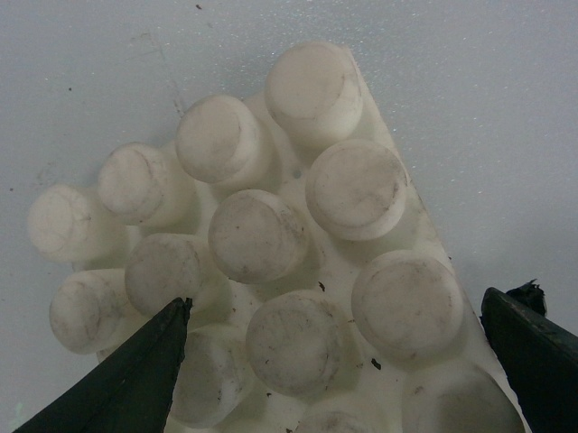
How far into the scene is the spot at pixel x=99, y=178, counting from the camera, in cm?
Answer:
That's 11.6 cm.
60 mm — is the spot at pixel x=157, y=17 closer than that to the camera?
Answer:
no
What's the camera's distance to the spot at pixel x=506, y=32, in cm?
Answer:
11.0 cm from the camera.
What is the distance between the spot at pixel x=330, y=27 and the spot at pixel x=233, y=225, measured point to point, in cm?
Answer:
They're about 8.0 cm apart.
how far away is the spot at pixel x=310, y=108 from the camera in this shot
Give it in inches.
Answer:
Around 3.7 in.
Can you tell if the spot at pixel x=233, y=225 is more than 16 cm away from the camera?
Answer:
no
